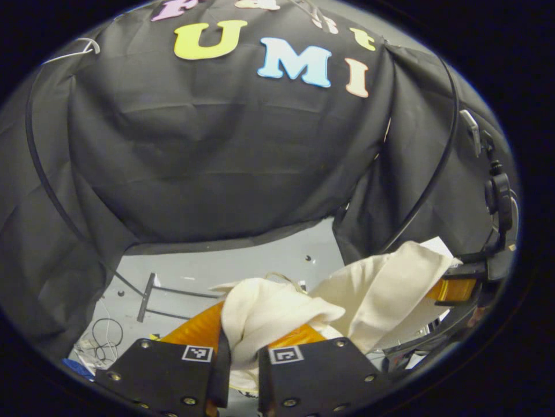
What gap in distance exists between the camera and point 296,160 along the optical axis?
0.88m

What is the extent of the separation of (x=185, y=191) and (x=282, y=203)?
0.54 m

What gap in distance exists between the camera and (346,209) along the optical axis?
1.29m

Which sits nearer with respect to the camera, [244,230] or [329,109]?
[329,109]

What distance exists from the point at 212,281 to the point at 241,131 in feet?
3.00

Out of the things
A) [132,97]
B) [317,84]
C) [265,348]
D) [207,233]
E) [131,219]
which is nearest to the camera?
[265,348]

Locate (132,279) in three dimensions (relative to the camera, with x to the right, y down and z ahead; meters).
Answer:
(-0.867, 0.504, 0.789)

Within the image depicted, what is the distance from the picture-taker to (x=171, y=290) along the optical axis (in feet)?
2.72

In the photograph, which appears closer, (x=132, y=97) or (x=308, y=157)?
(x=132, y=97)

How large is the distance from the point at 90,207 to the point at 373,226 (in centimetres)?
164.1

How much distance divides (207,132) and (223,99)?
18.1 cm

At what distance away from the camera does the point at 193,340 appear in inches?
2.82

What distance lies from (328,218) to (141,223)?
4.253 ft

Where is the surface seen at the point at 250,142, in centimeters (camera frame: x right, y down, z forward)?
(-11.1, -33.1, 75.8)

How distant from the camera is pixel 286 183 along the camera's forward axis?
0.95 metres

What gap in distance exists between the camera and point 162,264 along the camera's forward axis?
3.028 feet

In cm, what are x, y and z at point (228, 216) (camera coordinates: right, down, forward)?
(-27.3, 5.0, 100.6)

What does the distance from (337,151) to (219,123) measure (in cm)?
61.1

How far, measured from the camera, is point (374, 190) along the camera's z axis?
108.9 centimetres

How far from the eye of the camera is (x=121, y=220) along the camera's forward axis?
751 millimetres

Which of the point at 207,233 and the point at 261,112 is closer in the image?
the point at 261,112

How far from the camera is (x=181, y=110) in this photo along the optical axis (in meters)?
0.58

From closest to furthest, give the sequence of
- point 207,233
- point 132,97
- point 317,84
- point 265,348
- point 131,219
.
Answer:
1. point 265,348
2. point 132,97
3. point 317,84
4. point 131,219
5. point 207,233
